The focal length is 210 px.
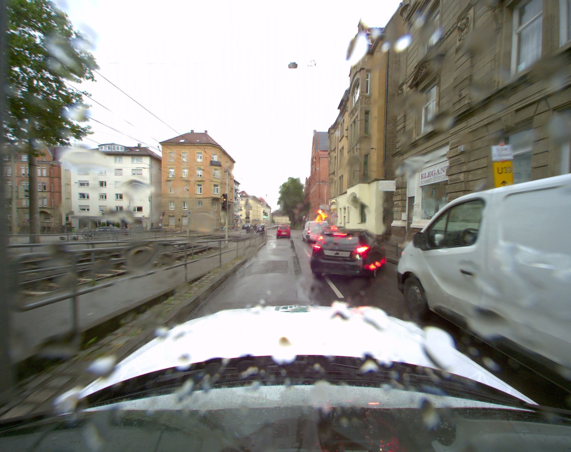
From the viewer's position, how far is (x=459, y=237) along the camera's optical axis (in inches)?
103

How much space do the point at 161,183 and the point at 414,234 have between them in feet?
182

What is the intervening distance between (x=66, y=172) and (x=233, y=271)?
68.0 metres

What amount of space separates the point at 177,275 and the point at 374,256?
5.15 m

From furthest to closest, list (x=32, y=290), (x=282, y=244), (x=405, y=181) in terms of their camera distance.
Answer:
(x=282, y=244) → (x=405, y=181) → (x=32, y=290)

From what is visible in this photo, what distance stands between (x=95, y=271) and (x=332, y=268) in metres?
8.41

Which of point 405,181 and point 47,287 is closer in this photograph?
point 47,287

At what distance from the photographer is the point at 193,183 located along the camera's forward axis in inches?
1893

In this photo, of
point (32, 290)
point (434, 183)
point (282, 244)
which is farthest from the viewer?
point (282, 244)

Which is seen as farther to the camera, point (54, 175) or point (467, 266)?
point (54, 175)

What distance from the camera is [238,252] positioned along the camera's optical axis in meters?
11.5

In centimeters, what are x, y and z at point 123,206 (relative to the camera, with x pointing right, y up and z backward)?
(-3781, 406, -4853)

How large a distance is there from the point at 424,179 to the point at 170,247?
53.8 ft

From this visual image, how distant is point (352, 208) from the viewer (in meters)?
22.1

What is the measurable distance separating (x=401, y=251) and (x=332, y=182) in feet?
95.5

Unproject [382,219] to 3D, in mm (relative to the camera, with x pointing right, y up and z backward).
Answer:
(7102, 431, -16238)

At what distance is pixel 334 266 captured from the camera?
573 cm

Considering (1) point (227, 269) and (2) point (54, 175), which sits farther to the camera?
(2) point (54, 175)

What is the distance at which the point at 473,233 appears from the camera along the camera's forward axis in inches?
88.3

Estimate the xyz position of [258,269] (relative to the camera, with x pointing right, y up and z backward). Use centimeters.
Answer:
(-108, -152, -742)

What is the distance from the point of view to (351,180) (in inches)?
789

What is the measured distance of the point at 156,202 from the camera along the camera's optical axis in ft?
169

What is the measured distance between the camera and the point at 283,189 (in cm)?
7998
